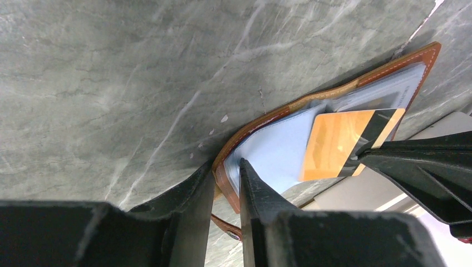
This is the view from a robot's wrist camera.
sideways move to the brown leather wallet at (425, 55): 12.1 centimetres to the right
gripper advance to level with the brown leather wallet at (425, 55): 4.8 centimetres
